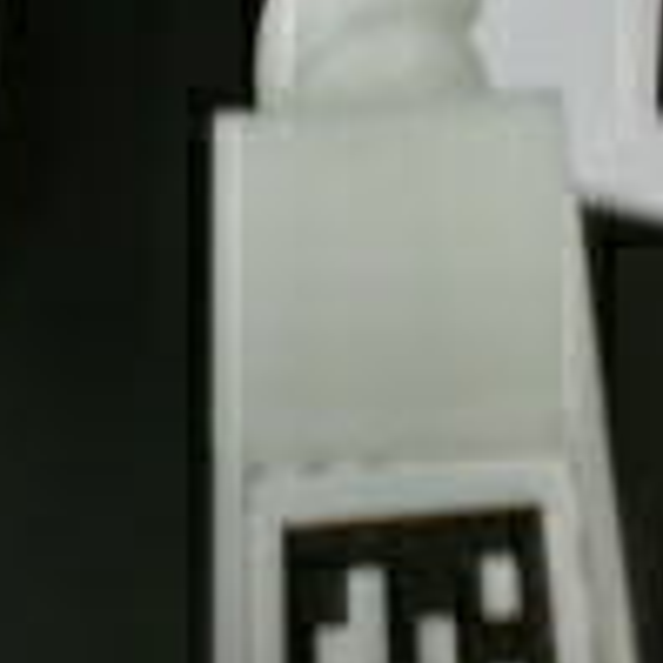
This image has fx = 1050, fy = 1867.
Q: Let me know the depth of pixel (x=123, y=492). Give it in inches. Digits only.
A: 7.3
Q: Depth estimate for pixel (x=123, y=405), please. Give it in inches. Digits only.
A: 7.4
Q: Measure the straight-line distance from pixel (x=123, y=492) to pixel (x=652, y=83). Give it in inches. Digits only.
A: 4.2
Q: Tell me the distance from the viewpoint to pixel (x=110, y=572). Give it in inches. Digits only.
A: 7.2
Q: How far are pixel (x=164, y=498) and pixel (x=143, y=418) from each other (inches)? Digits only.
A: 0.4
